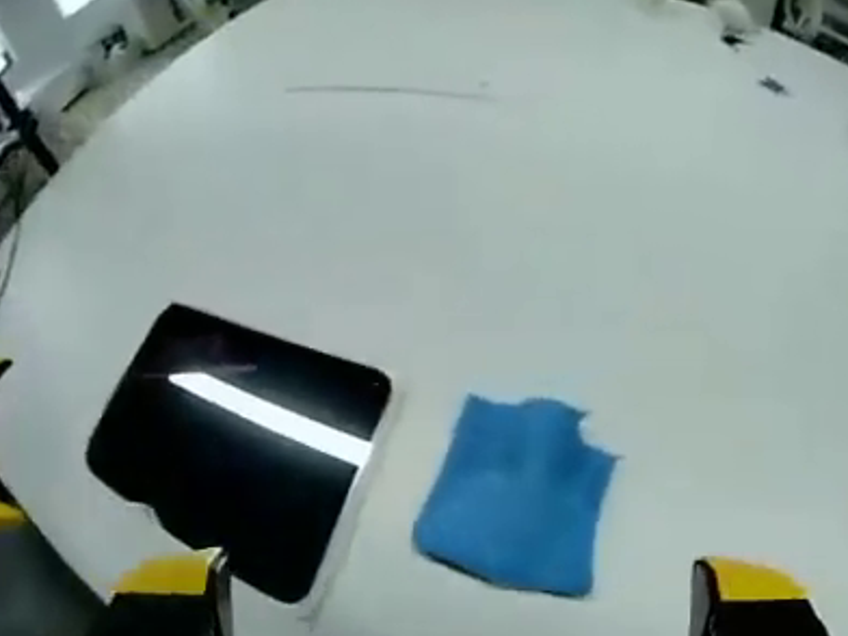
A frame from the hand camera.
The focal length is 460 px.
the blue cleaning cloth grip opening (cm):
9.3
